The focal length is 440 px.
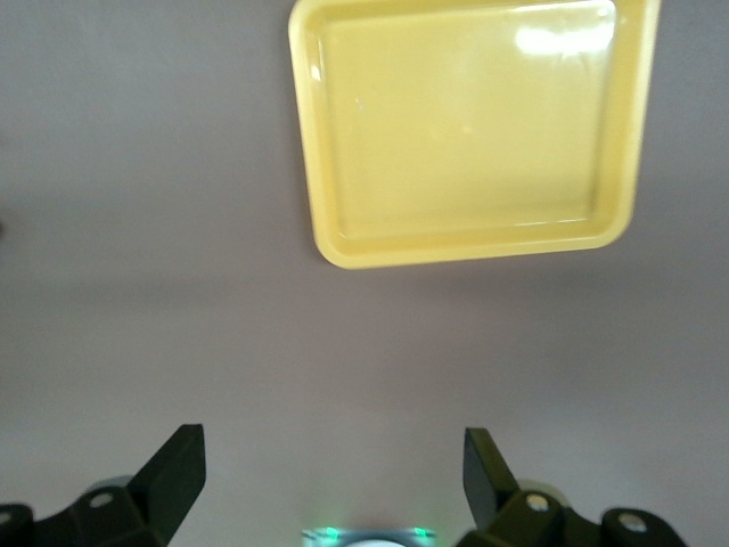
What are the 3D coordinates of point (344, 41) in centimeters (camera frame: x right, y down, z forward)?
(-2.2, -22.6, 42.3)

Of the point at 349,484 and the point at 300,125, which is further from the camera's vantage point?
the point at 349,484

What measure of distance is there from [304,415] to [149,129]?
0.385m

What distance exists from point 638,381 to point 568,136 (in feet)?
1.093

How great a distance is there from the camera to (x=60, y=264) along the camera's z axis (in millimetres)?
500

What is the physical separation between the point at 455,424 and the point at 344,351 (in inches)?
7.24

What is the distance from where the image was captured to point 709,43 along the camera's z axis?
1.402 feet

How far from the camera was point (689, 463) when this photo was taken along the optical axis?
61.5cm

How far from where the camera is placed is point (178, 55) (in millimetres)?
425

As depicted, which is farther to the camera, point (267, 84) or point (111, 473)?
point (111, 473)

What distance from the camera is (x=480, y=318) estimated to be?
0.531 metres

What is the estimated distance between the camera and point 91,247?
1.620ft

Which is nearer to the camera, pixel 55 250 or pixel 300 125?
pixel 300 125

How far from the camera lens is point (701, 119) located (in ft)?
1.483

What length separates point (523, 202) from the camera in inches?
19.01

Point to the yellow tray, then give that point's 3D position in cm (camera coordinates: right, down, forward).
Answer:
(467, 127), at (10.3, -15.3, 45.3)

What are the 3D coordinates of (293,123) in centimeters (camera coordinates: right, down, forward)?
(-7.6, -15.5, 44.9)

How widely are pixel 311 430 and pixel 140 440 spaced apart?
0.762 ft
